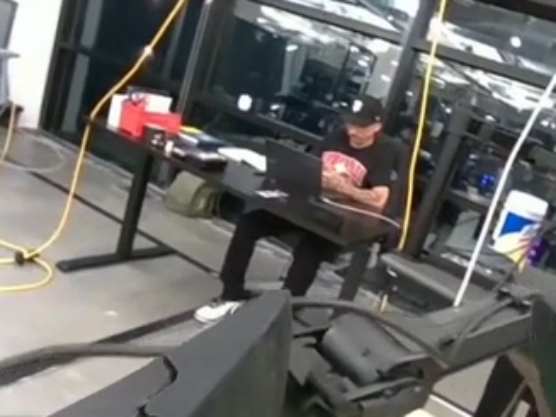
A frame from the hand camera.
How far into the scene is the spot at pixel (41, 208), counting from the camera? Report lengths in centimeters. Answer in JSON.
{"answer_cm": 374.3}

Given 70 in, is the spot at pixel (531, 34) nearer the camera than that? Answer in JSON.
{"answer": false}

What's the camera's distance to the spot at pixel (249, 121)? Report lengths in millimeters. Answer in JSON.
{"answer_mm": 4319}

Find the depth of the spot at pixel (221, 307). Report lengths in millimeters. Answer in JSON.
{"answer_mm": 2961}

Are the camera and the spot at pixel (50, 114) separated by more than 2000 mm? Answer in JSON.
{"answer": true}

